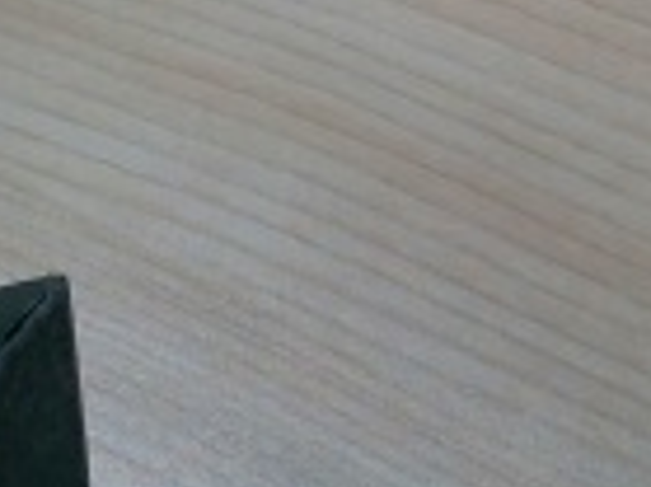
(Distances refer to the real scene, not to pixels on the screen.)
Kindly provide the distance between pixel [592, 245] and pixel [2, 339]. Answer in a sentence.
They're about 9.0 cm apart.
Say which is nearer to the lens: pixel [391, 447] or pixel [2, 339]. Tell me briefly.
Looks like pixel [2, 339].
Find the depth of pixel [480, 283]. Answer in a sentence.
It's 14.2 cm away.
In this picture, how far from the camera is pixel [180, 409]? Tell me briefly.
Looks like 13.1 cm.
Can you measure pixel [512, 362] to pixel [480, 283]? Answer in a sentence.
My estimate is 1.3 cm.
